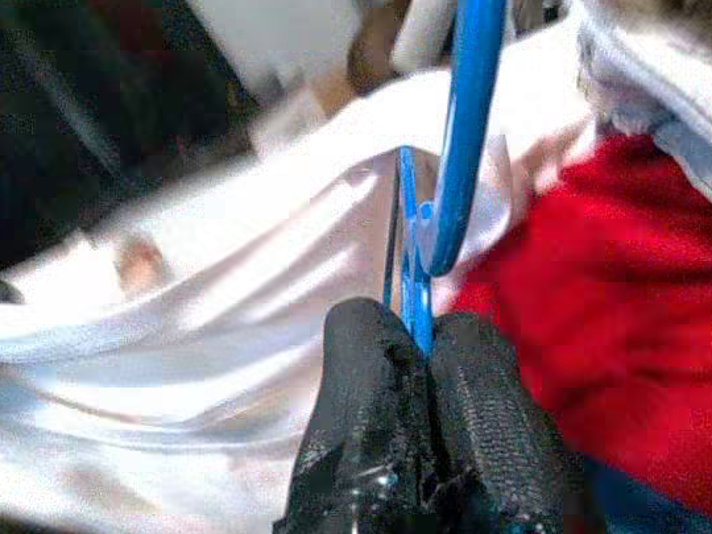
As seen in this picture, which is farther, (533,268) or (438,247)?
(533,268)

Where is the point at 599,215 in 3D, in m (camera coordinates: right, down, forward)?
(0.087, -0.018, 0.186)

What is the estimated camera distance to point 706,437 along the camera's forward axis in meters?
0.13

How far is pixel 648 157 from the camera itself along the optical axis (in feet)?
0.61

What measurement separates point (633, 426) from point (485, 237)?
3.46 inches

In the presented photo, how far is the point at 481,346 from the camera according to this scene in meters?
0.08

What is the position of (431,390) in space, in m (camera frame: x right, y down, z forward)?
(0.011, 0.018, 0.075)

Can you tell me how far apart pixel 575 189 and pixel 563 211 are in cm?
1.3

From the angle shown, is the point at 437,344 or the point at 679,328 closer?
the point at 437,344

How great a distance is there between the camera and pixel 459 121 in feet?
0.21

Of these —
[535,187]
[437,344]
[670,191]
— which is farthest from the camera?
[535,187]

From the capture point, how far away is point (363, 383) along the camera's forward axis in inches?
2.62

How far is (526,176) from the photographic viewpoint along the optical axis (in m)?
0.21

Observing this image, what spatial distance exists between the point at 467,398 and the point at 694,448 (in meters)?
0.11

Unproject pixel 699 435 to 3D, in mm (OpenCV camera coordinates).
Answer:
(91, 45, 136)

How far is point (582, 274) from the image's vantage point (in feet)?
0.60

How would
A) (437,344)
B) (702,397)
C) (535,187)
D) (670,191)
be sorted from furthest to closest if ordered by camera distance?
1. (535,187)
2. (670,191)
3. (702,397)
4. (437,344)

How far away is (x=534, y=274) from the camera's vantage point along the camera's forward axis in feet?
0.64

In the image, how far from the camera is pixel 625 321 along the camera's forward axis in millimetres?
167

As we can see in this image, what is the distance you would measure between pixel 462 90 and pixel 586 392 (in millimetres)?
135

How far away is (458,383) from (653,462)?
10.4 cm

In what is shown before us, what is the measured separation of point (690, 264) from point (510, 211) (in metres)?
0.07

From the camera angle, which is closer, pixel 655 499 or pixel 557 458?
pixel 557 458
